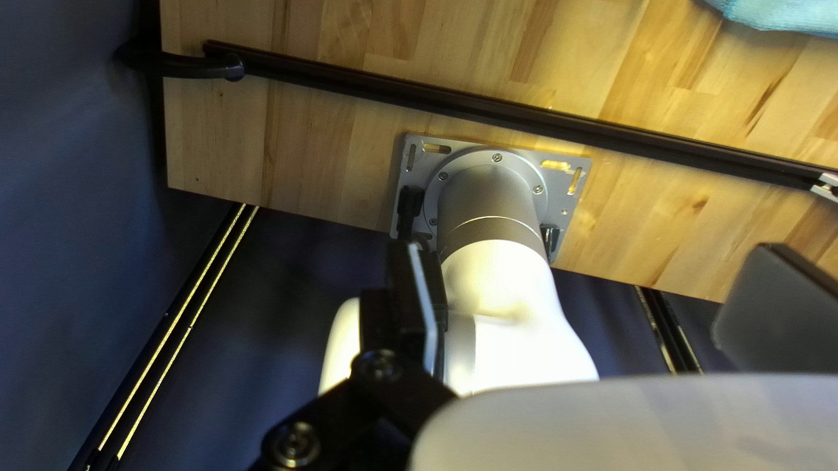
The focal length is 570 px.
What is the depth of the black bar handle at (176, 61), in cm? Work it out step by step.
Actual span ≈ 12.0 cm
Endpoints: (115, 53), (245, 71)
Span in the image = √((245 − 115)² + (71 − 53)²) = 131 px
Distance from the camera = focal length × actual span / span in the image = 570 × 12.0 / 131 = 52.2 cm
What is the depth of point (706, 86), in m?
0.497
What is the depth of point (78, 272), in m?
0.534
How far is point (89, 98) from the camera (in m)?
0.490
